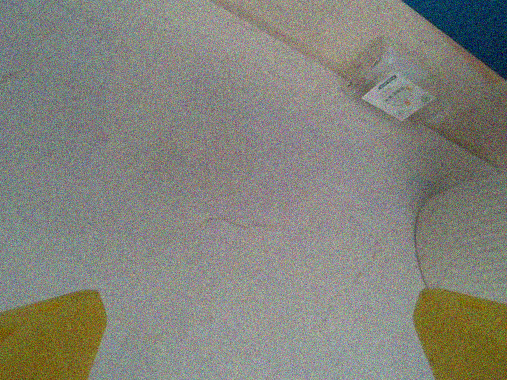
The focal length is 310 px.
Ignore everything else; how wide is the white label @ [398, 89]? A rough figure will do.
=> 0.06 m
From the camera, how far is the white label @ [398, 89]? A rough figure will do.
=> 0.44 m
